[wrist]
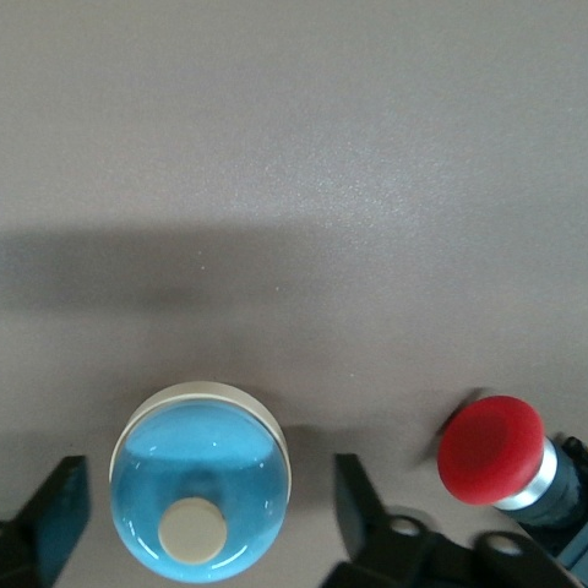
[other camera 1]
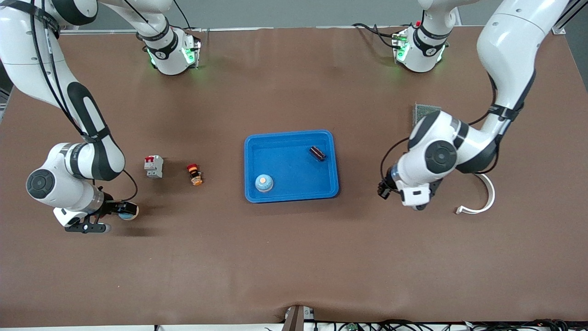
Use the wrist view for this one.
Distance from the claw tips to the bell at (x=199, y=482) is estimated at 2.4 centimeters.
